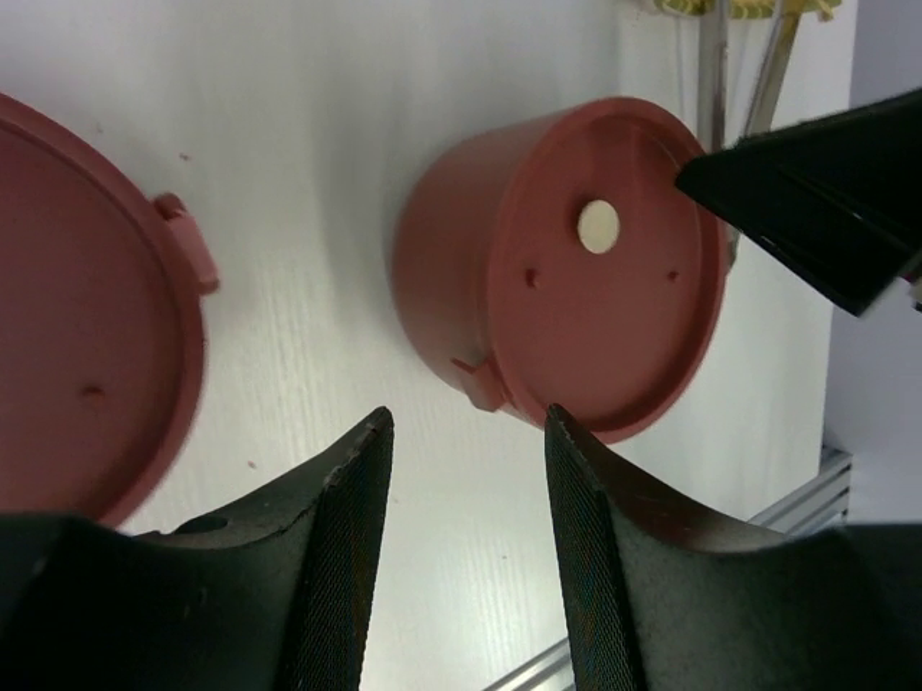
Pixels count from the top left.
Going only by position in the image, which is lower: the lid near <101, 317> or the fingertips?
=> the fingertips
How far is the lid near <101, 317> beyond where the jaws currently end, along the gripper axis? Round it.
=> approx. 3 centimeters
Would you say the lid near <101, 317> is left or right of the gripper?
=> left
